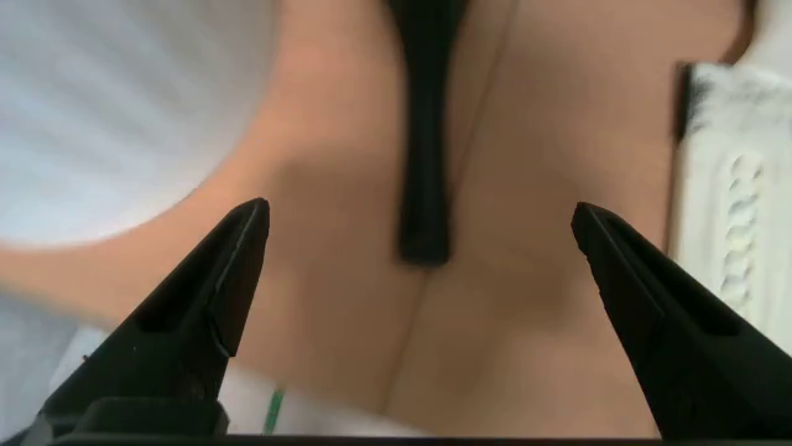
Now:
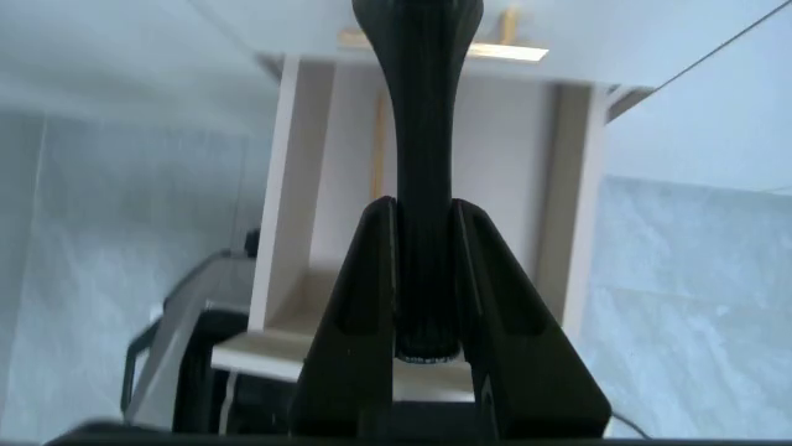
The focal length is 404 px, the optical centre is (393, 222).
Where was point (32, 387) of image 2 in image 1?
out of view
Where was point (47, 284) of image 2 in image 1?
out of view
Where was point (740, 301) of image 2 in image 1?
out of view
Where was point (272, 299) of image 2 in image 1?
out of view
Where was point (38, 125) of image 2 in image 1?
out of view
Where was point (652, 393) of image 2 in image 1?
out of view
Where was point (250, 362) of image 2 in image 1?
out of view
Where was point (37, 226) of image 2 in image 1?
out of view
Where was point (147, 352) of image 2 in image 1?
out of view
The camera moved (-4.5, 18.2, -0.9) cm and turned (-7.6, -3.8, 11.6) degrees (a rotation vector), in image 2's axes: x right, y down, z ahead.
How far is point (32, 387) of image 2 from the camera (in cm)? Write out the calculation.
Same point in image 1: out of view, so can't triangulate
Depth ≈ 113.9 cm
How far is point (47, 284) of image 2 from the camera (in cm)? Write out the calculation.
Same point in image 1: out of view, so can't triangulate
Depth ≈ 112.1 cm
